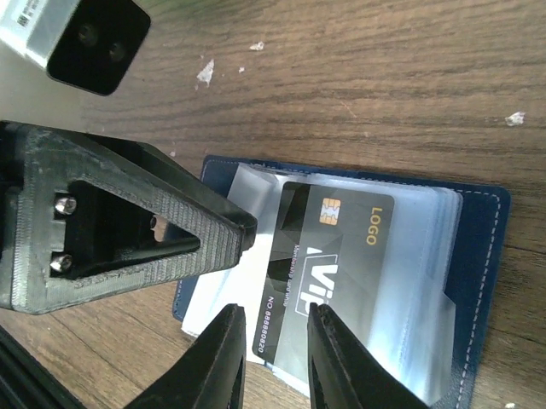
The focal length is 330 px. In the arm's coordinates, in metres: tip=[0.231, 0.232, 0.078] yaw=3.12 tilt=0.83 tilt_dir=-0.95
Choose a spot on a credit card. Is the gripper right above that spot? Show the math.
Credit card: at (330, 236)
Going straight down, the gripper lands at: (344, 307)
Offset right in the image: about -0.004 m
Offset up in the image: about 0.030 m
Image right, in the arm's axes = (cos(yaw), sin(yaw)) = (cos(3.12), sin(3.12)) = (-1.000, 0.022)
Image up, in the arm's axes = (-sin(yaw), cos(yaw)) = (-0.022, -1.000)
Move = offset right * image right + offset up * image up = -0.004 * (-1.000, 0.022) + 0.030 * (-0.022, -1.000) = (0.003, -0.030) m
Target = tip + move = (0.231, 0.232) + (0.003, -0.030) = (0.234, 0.202) m
Distance to move = sqrt(0.003^2 + (-0.030)^2) = 0.030 m
Lined up (within 0.02 m)? 0.030 >= 0.02, so no
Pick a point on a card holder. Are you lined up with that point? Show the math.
Card holder: at (486, 204)
Going straight down, the gripper lands at: (344, 307)
Offset right in the image: about 0.054 m
Offset up in the image: about 0.039 m
Image right, in the arm's axes = (cos(yaw), sin(yaw)) = (cos(3.12), sin(3.12)) = (-1.000, 0.022)
Image up, in the arm's axes = (-sin(yaw), cos(yaw)) = (-0.022, -1.000)
Move = offset right * image right + offset up * image up = 0.054 * (-1.000, 0.022) + 0.039 * (-0.022, -1.000) = (-0.055, -0.038) m
Target = tip + move = (0.231, 0.232) + (-0.055, -0.038) = (0.176, 0.194) m
Distance to move = sqrt((-0.055)^2 + (-0.038)^2) = 0.067 m
Lined up (within 0.02 m)? 0.067 >= 0.02, so no
